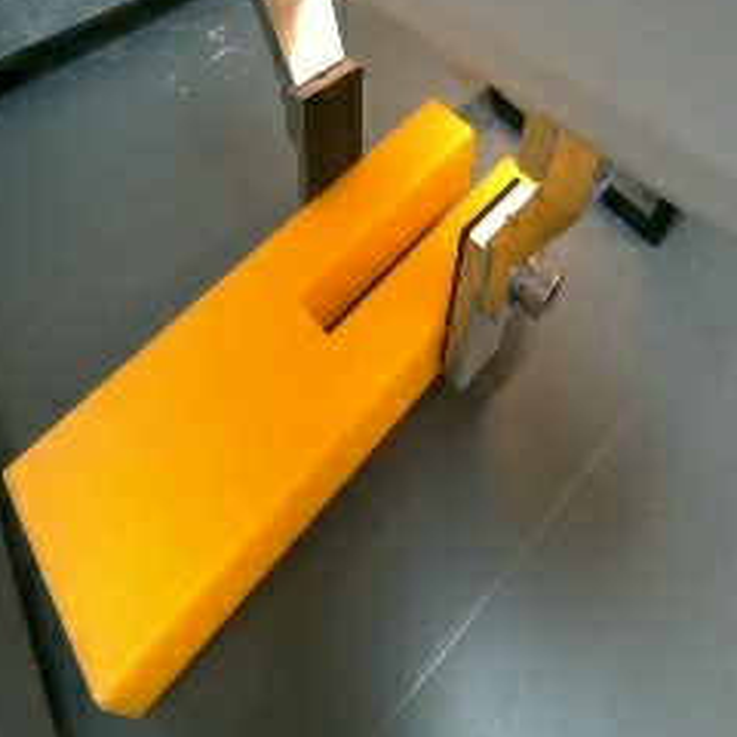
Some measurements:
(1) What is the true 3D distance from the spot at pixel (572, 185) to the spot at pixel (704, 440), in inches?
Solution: Best guess: 3.6 inches.
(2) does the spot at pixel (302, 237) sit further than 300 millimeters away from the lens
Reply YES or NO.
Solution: NO.
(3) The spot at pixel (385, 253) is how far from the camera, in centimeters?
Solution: The spot at pixel (385, 253) sits about 14.4 centimeters away.
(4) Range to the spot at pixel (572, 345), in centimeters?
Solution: The spot at pixel (572, 345) sits about 15.7 centimeters away.
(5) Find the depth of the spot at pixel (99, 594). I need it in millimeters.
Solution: It's about 94 millimeters away.
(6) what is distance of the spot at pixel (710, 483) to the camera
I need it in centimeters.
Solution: Its depth is about 13.7 centimeters.
